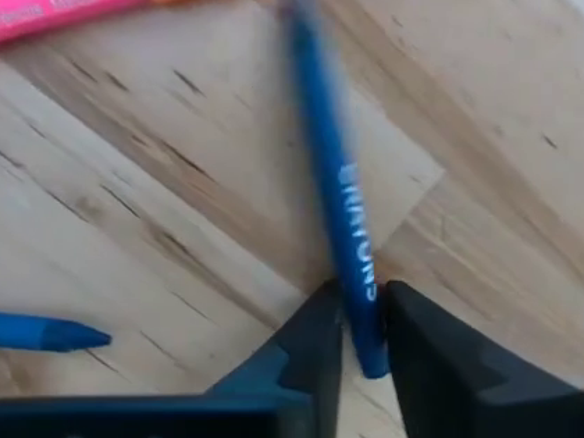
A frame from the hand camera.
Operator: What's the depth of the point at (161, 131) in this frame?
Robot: The point at (161, 131) lies at roughly 3.7 inches from the camera.
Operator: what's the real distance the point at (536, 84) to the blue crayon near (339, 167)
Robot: Going straight from the point at (536, 84) to the blue crayon near (339, 167) covers 1.8 inches.
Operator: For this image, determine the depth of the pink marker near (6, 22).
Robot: Seen from the camera, the pink marker near (6, 22) lies at a depth of 3.5 inches.
